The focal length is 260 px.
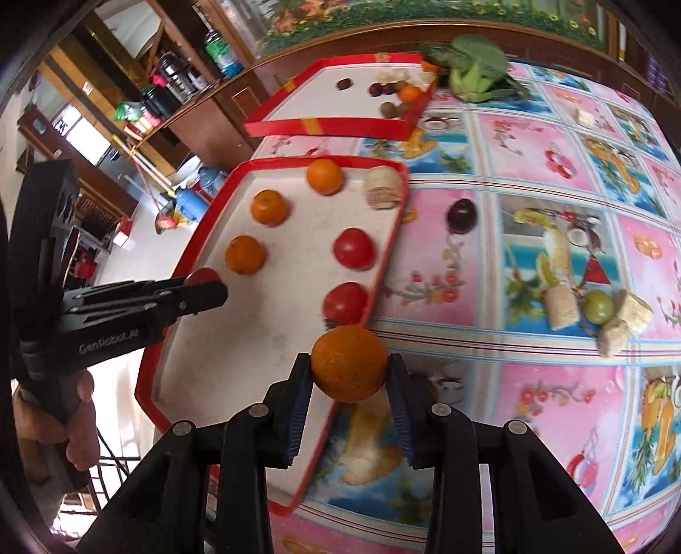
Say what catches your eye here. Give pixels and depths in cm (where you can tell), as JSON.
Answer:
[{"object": "dark plum", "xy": [461, 216], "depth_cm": 18.2}, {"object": "green fruit", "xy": [598, 307]}]

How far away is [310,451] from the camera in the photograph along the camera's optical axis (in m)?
0.17

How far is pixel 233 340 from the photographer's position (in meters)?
0.22

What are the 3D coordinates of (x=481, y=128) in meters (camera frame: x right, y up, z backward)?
(0.159, 0.196, -0.236)

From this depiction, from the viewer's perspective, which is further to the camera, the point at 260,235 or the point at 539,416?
the point at 260,235

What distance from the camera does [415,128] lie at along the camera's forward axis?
0.26 meters

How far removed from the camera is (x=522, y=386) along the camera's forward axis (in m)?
0.14

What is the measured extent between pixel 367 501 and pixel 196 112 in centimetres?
157.7

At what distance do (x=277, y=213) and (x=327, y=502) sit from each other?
0.823ft

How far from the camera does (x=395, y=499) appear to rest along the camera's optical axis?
138mm

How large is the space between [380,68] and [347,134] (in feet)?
0.77

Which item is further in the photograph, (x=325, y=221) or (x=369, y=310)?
(x=325, y=221)

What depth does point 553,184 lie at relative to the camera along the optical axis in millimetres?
183

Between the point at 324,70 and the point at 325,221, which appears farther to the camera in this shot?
the point at 324,70

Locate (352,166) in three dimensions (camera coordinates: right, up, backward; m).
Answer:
(0.005, 0.122, -0.233)

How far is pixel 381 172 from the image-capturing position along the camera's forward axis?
0.647 feet

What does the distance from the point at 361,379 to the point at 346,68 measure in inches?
22.04

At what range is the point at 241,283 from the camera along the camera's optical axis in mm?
236
